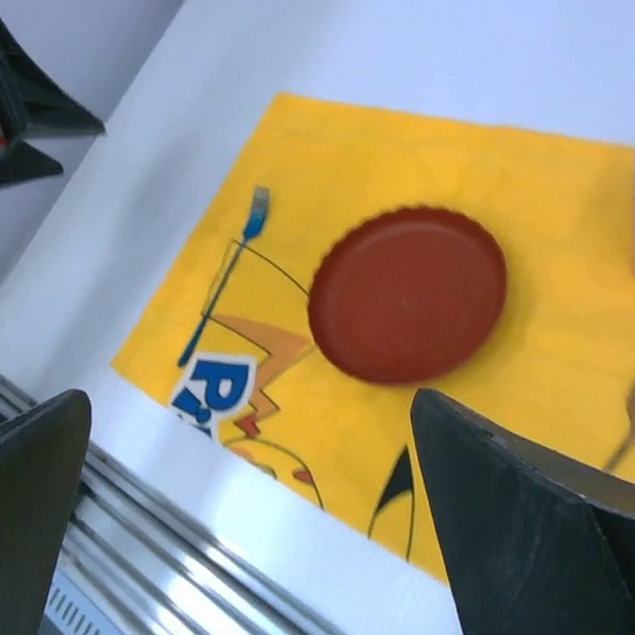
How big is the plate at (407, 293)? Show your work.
Actual size ≈ 17.1 cm
Edges: (309, 296), (505, 296)
Size in pixels = 505 - 309 = 196 px
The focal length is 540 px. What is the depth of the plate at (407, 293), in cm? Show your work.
Distance = focal length × actual size / size in pixels = 540 × 17.1 / 196 = 47.1 cm
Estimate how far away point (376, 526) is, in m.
0.425
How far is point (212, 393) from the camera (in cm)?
53.9
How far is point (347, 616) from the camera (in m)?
0.411
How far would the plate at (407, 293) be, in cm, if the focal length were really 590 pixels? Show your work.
Distance = focal length × actual size / size in pixels = 590 × 17.1 / 196 = 51.5 cm
